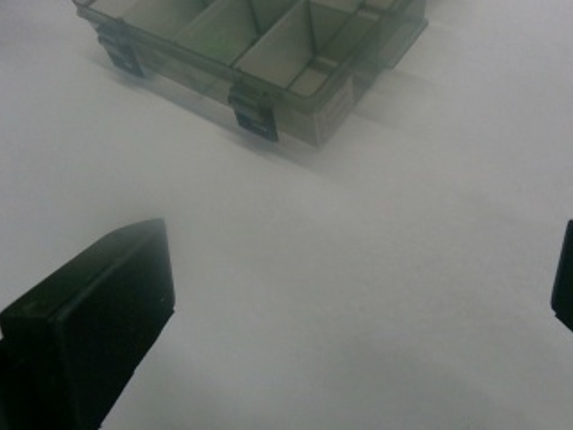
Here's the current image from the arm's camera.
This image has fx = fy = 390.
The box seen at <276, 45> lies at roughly 22.1 centimeters from the camera.
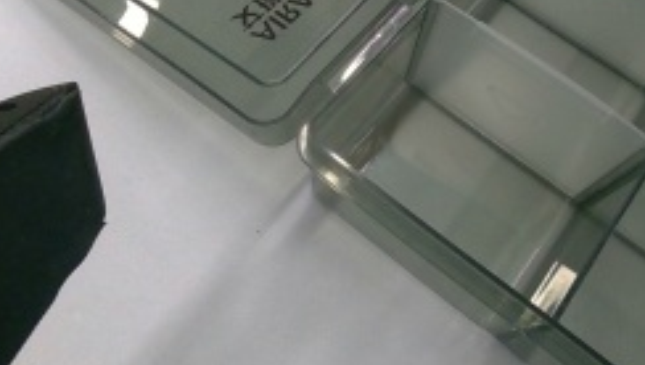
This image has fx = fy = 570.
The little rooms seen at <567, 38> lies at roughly 18.1 centimeters from the camera.
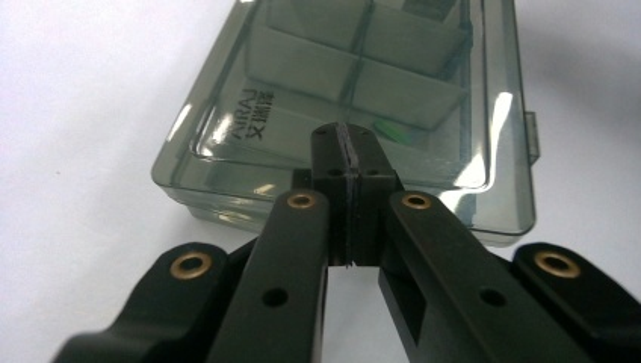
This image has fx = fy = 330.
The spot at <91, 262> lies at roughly 14.8 centimeters from the camera.
